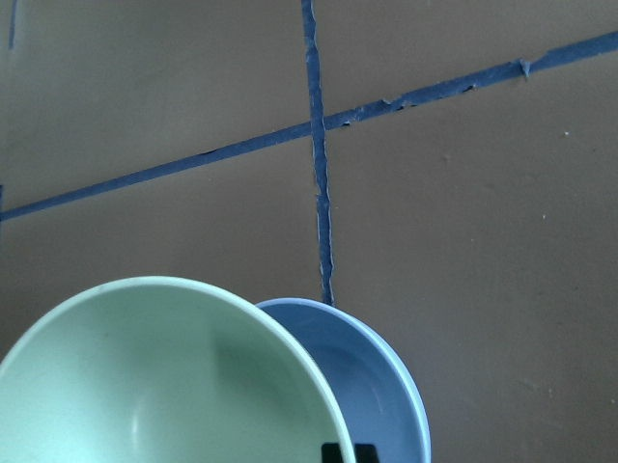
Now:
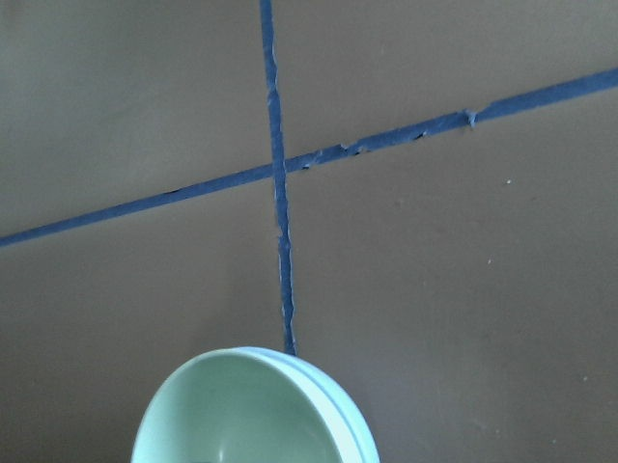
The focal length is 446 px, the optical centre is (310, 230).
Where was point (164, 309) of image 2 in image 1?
[199, 270]
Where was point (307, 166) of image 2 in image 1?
[347, 123]
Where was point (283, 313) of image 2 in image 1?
[321, 272]
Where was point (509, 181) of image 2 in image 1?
[567, 133]
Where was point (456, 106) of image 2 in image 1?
[509, 56]
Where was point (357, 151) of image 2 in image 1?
[401, 106]
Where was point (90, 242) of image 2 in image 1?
[124, 205]
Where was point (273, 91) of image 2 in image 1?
[312, 47]
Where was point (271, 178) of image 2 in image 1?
[310, 137]
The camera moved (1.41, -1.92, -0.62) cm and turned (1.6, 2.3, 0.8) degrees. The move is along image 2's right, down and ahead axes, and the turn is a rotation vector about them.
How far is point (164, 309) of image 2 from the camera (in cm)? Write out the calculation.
In image 1: (199, 270)
Lens distortion: small
With the camera's turn undone = (199, 270) rotated by (-1.6, -2.3, -0.8) degrees = (180, 285)
Parallax in y = 285 - 309 = -24 px
Pixels from centre = 285 - 230 = 55 px
Depth = (focal length * move down - pixels from centre * move ahead) / parallax = (446 * (-1.92) - 55 * (-0.62)) / (-24) = (-856.32 - (-34.1)) / (-24) = -822.22 / (-24) = 34.3 cm
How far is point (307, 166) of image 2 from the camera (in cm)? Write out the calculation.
In image 1: (347, 123)
Lens distortion: small
With the camera's turn undone = (347, 123) rotated by (-1.6, -2.3, -0.8) degrees = (327, 136)
Parallax in y = 136 - 166 = -30 px
Pixels from centre = 136 - 230 = -94 px
Depth = (focal length * move down - pixels from centre * move ahead) / parallax = (446 * (-1.92) - (-94) * (-0.62)) / (-30) = (-856.32 - 58.28) / (-30) = -914.6 / (-30) = 30.5 cm
